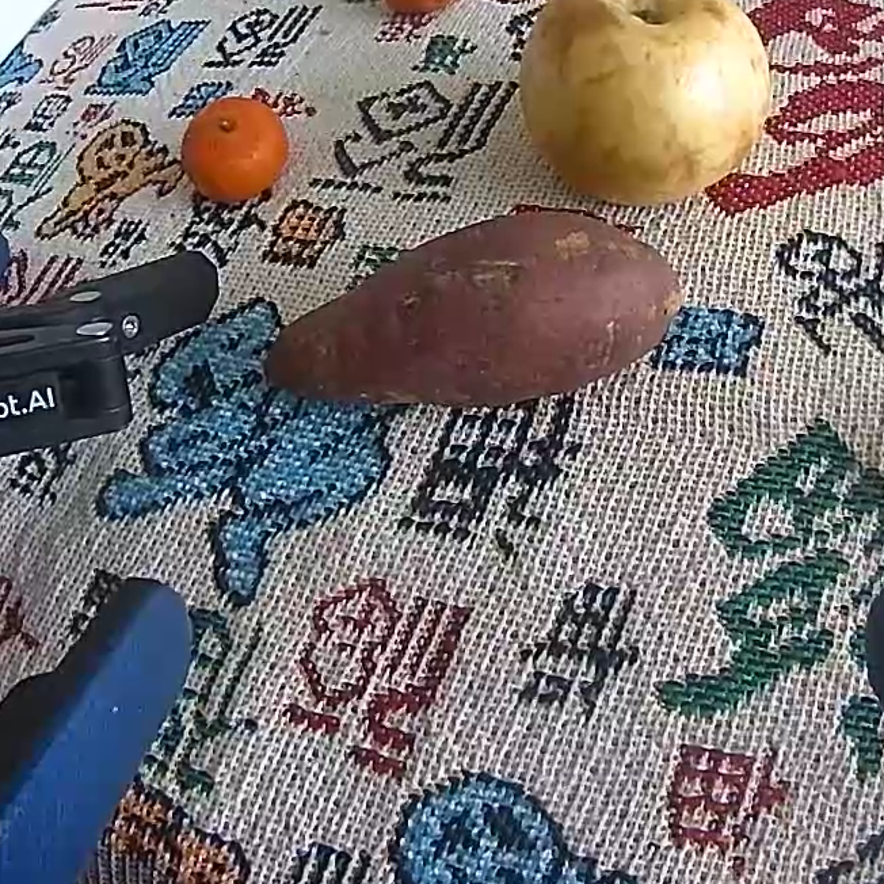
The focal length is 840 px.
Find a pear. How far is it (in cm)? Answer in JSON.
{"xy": [643, 84], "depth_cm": 18.3}
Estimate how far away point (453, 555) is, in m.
0.171
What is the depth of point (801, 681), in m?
0.145
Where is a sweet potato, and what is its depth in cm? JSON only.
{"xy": [477, 312], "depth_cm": 16.4}
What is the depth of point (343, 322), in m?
0.175
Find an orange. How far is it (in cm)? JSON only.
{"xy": [236, 149], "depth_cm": 22.9}
